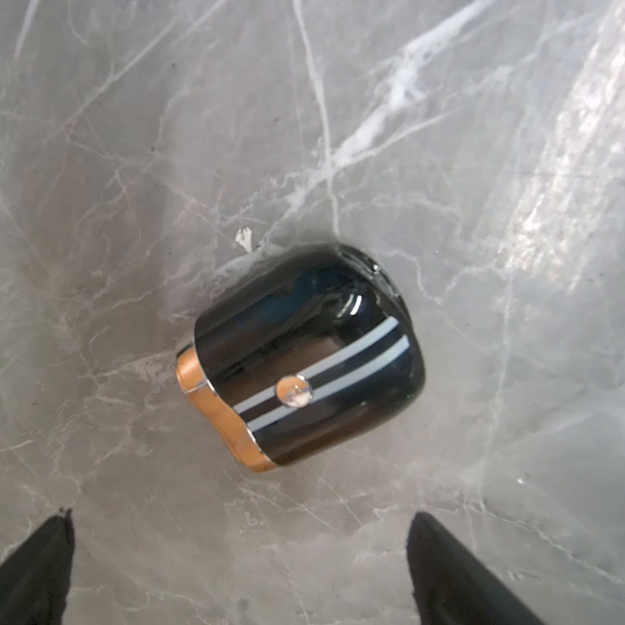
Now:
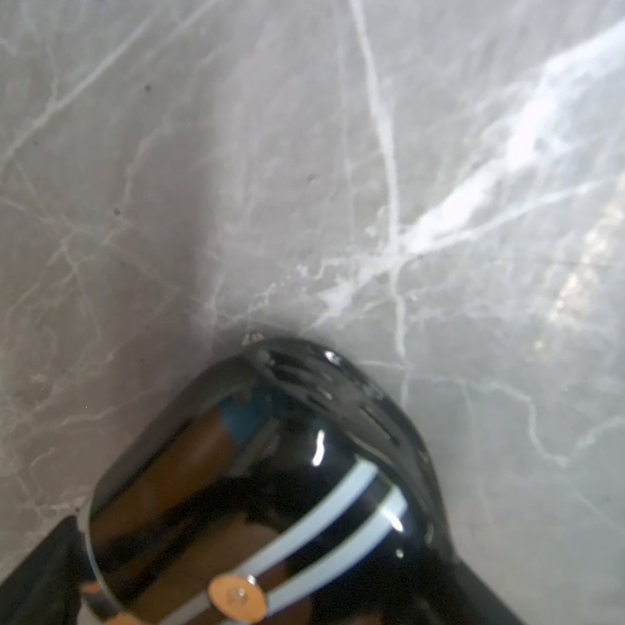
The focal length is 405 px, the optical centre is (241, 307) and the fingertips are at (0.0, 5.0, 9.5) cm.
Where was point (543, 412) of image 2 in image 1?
[424, 268]
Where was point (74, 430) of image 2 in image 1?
[122, 311]
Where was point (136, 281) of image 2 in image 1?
[166, 196]
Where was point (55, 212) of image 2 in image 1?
[111, 150]
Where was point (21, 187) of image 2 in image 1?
[88, 134]
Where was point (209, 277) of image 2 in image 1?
[214, 190]
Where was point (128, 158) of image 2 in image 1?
[160, 111]
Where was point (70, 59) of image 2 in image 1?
[122, 47]
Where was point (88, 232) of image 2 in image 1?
[134, 164]
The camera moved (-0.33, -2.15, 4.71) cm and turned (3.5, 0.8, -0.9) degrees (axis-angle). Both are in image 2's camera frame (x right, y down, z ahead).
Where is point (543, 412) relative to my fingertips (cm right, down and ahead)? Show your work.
Same point in image 1: (424, 268)
Lens distortion: small
With the camera's turn undone = (424, 268) rotated by (-3.5, -0.8, 0.9) degrees = (417, 296)
Disparity in x = 417 − 543 = -126 px
Pixels from centre = 417 − 241 = 176 px
Depth = (focal length × move right − pixels from centre × move ahead) ÷ disparity = (405 × (-0.33) − 176 × 4.71) ÷ (-126) = (-133.65 − 828.96) ÷ (-126) = -962.61 ÷ (-126) = 7.6 cm
Right of the camera = (x − centre x) × depth ÷ focal length = (543 − 241) × 7.6 ÷ 405 = 5.7 cm
Down from the camera = (y − centre y) × depth ÷ focal length = (412 − 307) × 7.6 ÷ 405 = 2.0 cm
From the fingertips = (right, down, depth) − fingertips = (5.7, 2.0, 7.6) − (0.0, 5.0, 9.5) = (5.7, -3.0, -1.9) cm
Would closing now pinch that exact spot? no
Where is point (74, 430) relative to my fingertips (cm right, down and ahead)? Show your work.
Same point in image 1: (122, 311)
Lens distortion: small, but non-square pixels can throw off triangulation
Depth ≈ 11.1 cm
Right of the camera ≈ -4.6 cm
Down from the camera ≈ 3.1 cm
From the fingertips = (right, down, depth) − fingertips = (-4.6, 3.1, 11.1) − (0.0, 5.0, 9.5) = (-4.6, -1.9, 1.6) cm
Would closing now pinch that exact spot? no
